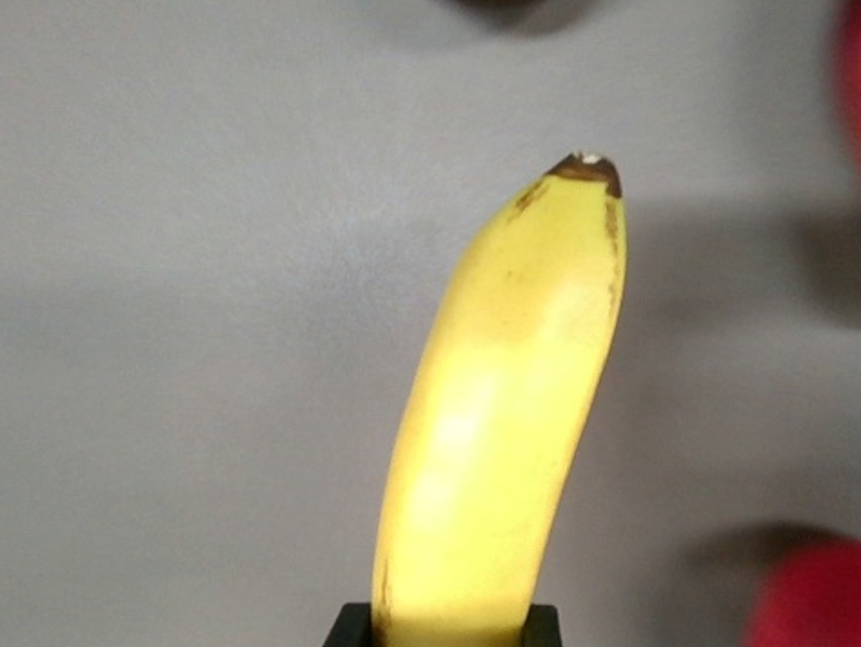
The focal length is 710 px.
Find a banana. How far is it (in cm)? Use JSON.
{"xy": [524, 329], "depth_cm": 12.6}
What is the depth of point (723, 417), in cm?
23.8
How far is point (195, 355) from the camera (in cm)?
26.5
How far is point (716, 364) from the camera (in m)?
0.23
